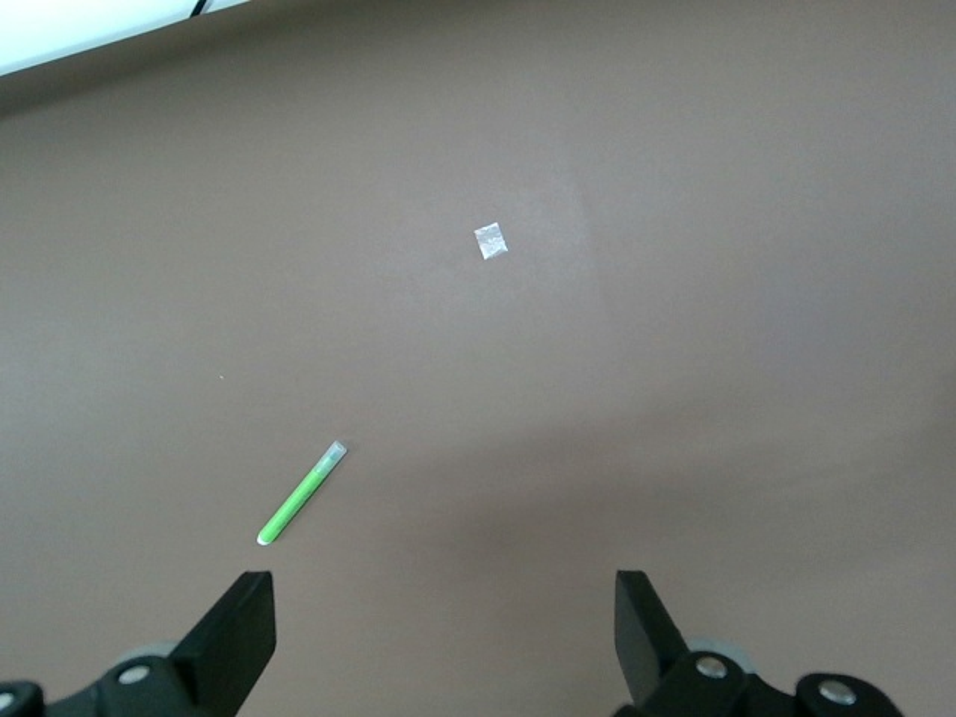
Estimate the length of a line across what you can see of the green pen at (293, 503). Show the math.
True size ≈ 13.7 cm
Edge pixels: (259, 545), (343, 443)
Size in the image = √((343 − 259)² + (545 − 443)²) = 132 px
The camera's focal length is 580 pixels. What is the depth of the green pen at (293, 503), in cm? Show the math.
Depth = focal length × true size / size in the image = 580 × 13.7 / 132 = 60.2 cm
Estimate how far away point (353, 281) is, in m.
0.566
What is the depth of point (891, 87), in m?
0.516
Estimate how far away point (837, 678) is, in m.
0.097
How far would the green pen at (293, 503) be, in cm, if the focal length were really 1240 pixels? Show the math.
Depth = focal length × true size / size in the image = 1240 × 13.7 / 132 = 128.7 cm
